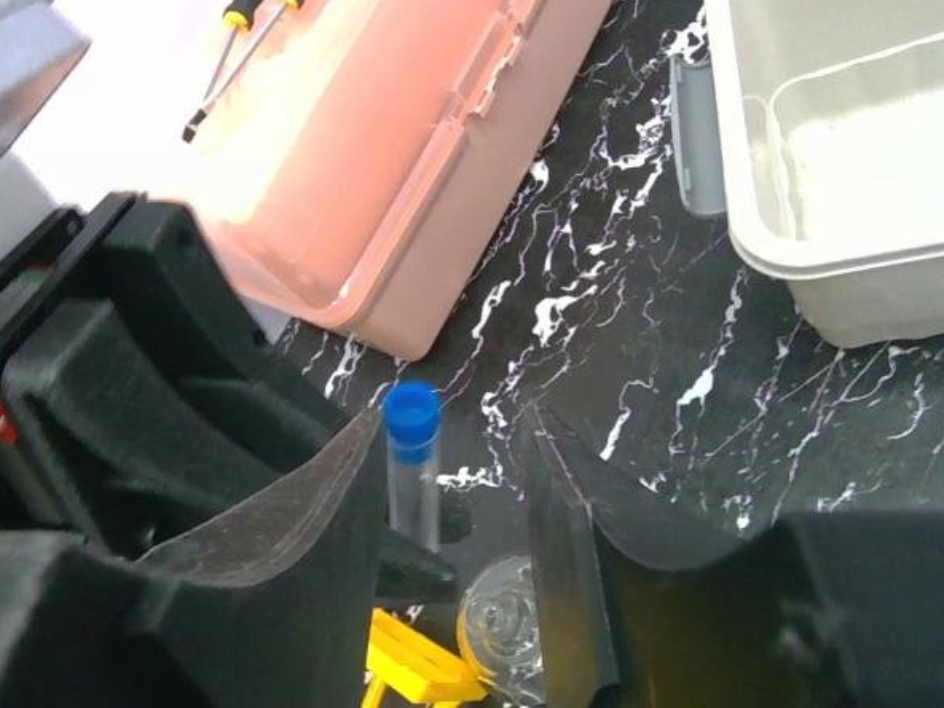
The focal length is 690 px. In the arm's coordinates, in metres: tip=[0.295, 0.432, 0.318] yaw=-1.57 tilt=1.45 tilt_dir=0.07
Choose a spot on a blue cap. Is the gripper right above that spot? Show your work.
Blue cap: at (410, 404)
Going straight down, the gripper lands at: (438, 420)
Gap right in the picture: about -0.006 m
Gap up in the picture: about 0.005 m
Picture right, in the arm's axes = (cos(yaw), sin(yaw)) = (cos(-1.57), sin(-1.57)) = (0.001, -1.000)
Picture up, in the arm's axes = (-sin(yaw), cos(yaw)) = (1.000, 0.001)
Move = gap right * picture right + gap up * picture up = -0.006 * (0.001, -1.000) + 0.005 * (1.000, 0.001) = (0.005, 0.006) m
Target = tip + move = (0.295, 0.432) + (0.005, 0.006) = (0.300, 0.438) m
Distance to move = sqrt(0.005^2 + 0.006^2) = 0.008 m
Lined up (within 0.02 m)? 0.008 < 0.02, so yes
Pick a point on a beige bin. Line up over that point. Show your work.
Beige bin: at (372, 134)
Going straight down, the gripper lands at: (438, 420)
Gap right in the picture: about -0.130 m
Gap up in the picture: about 0.280 m
Picture right, in the arm's axes = (cos(yaw), sin(yaw)) = (cos(-1.57), sin(-1.57)) = (0.001, -1.000)
Picture up, in the arm's axes = (-sin(yaw), cos(yaw)) = (1.000, 0.001)
Move = gap right * picture right + gap up * picture up = -0.130 * (0.001, -1.000) + 0.280 * (1.000, 0.001) = (0.280, 0.130) m
Target = tip + move = (0.295, 0.432) + (0.280, 0.130) = (0.575, 0.562) m
Distance to move = sqrt(0.280^2 + 0.130^2) = 0.309 m
Lined up before moving (within 0.02 m)? 0.309 >= 0.02, so no
